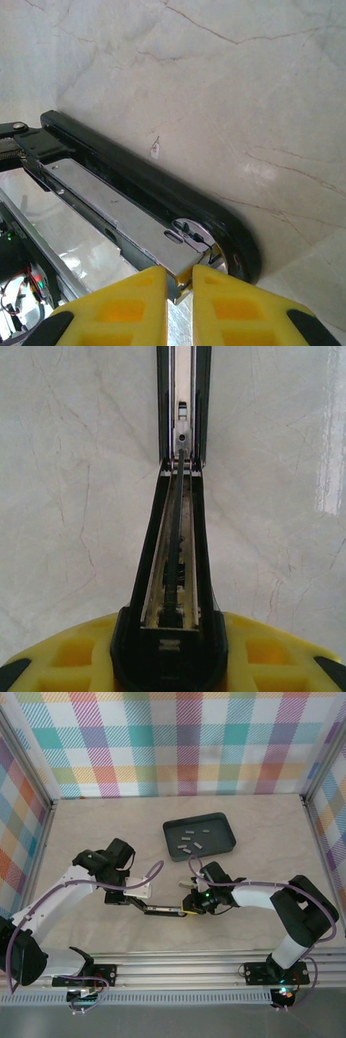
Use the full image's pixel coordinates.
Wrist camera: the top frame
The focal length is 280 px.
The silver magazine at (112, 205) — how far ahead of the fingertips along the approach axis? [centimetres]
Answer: Approximately 3.1 centimetres.
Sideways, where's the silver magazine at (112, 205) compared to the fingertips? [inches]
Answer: Left: 1.1 inches.
